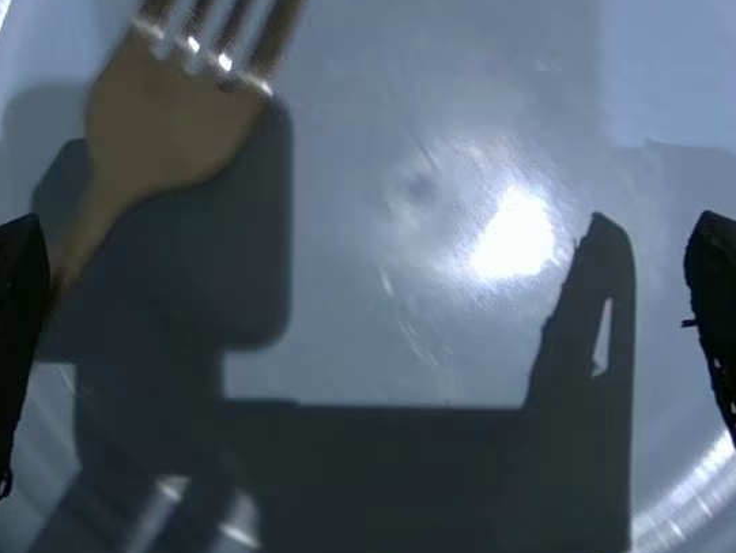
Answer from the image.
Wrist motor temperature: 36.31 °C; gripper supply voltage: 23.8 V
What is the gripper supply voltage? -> The gripper supply voltage is 23.8 V.
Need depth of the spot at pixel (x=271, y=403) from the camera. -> About 155 mm.
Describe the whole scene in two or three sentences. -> A fork lies at the upper left of a smooth, pale blue-grey surface with a curved, shiny rim, which looks like a plate or tray. Dark gripper fingers show at the left and right edges. A large dark shadow covers much of the lower part of the surface, and a bright glare spot shines right of the middle.
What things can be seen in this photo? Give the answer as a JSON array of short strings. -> ["fork", "pale blue-grey plate or tray", "dark gripper fingers", "shadow", "bright glare spot"]
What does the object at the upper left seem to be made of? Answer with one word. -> Metal
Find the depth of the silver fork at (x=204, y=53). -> About 152 mm.
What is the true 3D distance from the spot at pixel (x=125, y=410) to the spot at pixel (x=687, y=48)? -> About 115 mm.
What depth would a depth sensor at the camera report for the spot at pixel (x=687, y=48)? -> About 156 mm.
